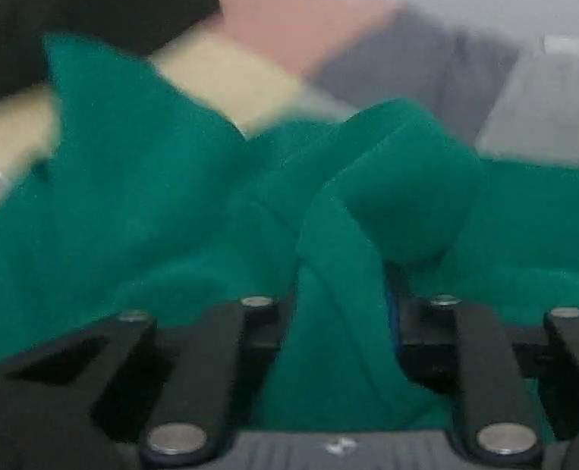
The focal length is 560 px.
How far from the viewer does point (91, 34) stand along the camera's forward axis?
42.9 centimetres

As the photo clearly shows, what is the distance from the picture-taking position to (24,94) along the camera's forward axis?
42.7cm

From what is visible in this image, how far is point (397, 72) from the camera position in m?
0.409

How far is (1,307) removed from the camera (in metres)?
0.201

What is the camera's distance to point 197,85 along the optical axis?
0.420m

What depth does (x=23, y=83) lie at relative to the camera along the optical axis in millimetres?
422

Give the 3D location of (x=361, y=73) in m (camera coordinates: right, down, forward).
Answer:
(0.054, -0.121, 0.411)

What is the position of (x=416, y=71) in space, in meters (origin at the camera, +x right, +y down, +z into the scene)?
(0.096, -0.123, 0.407)

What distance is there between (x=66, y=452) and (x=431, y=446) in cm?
4.1

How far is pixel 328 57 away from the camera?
43.1 cm

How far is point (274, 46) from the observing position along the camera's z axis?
449 millimetres

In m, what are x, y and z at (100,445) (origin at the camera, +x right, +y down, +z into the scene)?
(-0.022, 0.025, 0.060)

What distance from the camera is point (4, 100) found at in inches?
16.63
